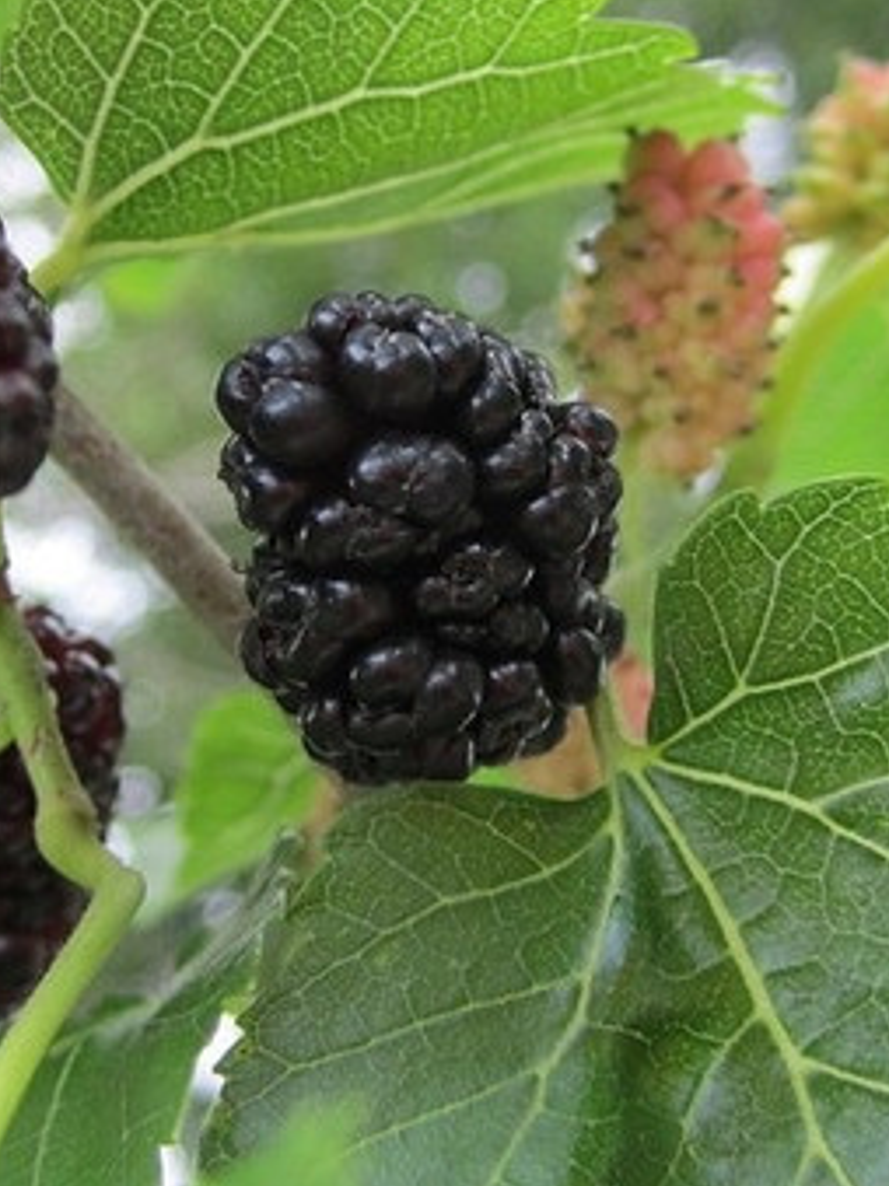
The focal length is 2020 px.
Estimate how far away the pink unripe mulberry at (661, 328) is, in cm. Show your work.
Edge pixels: (702, 141), (661, 476)
Actual size ≈ 2.0 cm
Size in pixels = sqrt((702 - 661)^2 + (476 - 141)^2) = 337 px
Distance = focal length * actual size / size in pixels = 2020 * 2.0 / 337 = 12.0 cm
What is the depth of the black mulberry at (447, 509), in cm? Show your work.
Edge pixels: (414, 296), (414, 782)
Actual size ≈ 2.2 cm
Size in pixels = 782 - 296 = 486 px
Distance = focal length * actual size / size in pixels = 2020 * 2.2 / 486 = 9.1 cm
